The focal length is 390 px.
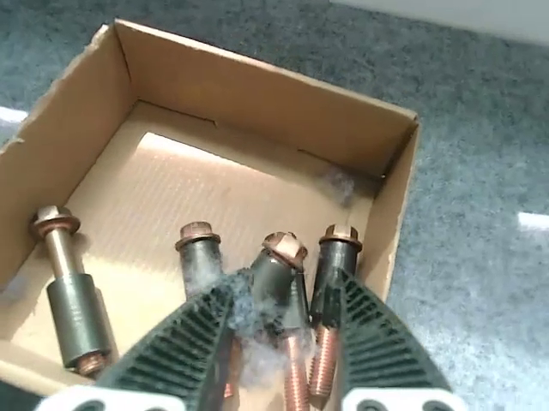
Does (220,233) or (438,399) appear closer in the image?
(438,399)

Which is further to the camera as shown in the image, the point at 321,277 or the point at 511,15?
the point at 511,15

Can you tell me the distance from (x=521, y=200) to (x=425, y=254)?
73 mm

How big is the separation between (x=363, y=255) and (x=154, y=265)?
3.94 inches

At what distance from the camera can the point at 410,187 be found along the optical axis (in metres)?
0.22

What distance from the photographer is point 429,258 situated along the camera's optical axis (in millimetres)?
202

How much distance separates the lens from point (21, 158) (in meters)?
0.16

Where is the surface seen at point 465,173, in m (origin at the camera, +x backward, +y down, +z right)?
(-0.230, -0.019, 0.107)

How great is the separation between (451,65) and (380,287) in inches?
7.89

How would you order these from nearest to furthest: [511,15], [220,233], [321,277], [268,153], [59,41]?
[321,277] → [220,233] → [268,153] → [59,41] → [511,15]

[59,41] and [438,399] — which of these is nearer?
[438,399]

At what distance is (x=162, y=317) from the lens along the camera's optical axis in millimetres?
173

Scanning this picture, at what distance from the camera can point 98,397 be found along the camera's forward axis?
0.07m

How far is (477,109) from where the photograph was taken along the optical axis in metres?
0.26

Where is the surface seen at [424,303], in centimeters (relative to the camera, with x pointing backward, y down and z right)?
(-19.0, 4.8, 6.8)

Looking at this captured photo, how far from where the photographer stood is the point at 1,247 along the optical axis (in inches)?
6.39

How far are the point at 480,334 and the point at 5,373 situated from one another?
0.19 metres

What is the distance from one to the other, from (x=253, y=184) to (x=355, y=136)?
0.06 meters

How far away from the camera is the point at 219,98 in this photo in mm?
206

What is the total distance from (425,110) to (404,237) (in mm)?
95

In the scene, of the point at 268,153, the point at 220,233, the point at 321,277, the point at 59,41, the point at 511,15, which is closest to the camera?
the point at 321,277

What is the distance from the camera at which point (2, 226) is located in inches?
6.28

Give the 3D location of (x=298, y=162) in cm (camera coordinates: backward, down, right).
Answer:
(-21.9, -2.5, 0.8)
